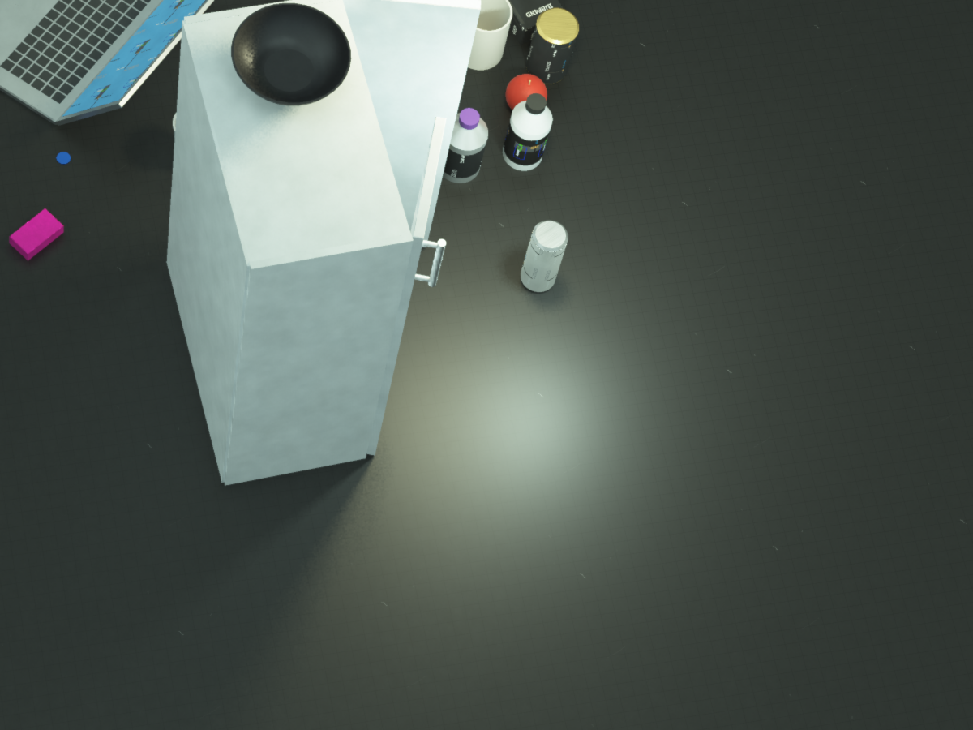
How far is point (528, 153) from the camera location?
14.471 feet

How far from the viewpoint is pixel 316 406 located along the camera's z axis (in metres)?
3.998

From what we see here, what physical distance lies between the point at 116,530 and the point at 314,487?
0.290 metres

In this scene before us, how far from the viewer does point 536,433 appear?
425.7 cm

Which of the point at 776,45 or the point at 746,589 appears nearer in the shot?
the point at 746,589

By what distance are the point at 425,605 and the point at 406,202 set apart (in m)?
0.595

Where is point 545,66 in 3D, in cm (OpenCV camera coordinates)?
(9.1, -46.0, 448.7)

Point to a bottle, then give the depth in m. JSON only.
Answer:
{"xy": [527, 133], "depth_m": 4.362}

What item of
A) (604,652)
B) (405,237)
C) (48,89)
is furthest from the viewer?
(48,89)

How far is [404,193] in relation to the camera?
422.8 centimetres

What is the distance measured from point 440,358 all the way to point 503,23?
22.46 inches

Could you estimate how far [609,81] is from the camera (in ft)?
14.926

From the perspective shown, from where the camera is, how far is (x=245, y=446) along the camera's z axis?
13.298 ft

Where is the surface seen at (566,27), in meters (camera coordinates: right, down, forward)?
(0.122, -0.516, 4.438)

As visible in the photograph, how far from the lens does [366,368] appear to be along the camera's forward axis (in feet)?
12.896

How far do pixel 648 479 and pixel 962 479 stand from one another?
1.555 ft

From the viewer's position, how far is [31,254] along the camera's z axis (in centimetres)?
426.8

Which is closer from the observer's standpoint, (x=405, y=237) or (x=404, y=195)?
(x=405, y=237)
